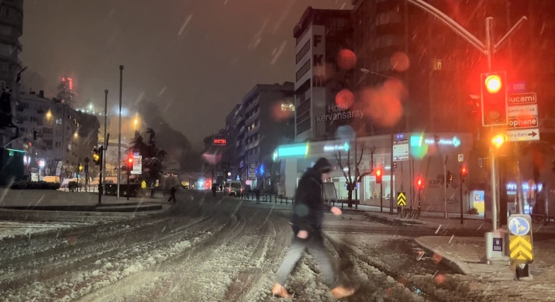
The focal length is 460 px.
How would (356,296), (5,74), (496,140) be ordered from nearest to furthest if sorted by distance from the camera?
1. (356,296)
2. (496,140)
3. (5,74)

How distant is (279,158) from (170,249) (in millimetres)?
46524

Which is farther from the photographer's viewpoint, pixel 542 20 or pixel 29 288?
pixel 542 20

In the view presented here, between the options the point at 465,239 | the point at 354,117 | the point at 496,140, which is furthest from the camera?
the point at 354,117

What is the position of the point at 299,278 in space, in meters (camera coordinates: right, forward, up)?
(0.38, 8.14, -2.26)

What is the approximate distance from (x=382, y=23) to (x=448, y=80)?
34.9 feet

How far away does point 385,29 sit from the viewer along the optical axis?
5024 centimetres

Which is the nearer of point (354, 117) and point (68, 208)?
point (68, 208)

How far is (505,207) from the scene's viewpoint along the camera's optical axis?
20.2 metres

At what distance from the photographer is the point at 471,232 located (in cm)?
1853

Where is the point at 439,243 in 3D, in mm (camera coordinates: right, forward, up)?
(4694, 13283, -2675)

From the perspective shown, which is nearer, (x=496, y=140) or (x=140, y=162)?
(x=496, y=140)

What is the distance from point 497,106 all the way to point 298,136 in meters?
62.1

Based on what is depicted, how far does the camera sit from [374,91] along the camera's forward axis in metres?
52.1

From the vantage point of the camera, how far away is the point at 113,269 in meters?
8.65

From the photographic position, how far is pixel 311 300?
652cm

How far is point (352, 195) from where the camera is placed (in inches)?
1773

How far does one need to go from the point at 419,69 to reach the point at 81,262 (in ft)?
141

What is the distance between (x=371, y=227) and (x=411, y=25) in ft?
116

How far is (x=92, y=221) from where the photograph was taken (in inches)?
785

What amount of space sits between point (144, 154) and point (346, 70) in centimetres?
3399

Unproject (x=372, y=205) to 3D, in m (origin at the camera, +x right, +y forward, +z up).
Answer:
(9.03, 43.71, -5.19)

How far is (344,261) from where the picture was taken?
33.2 ft
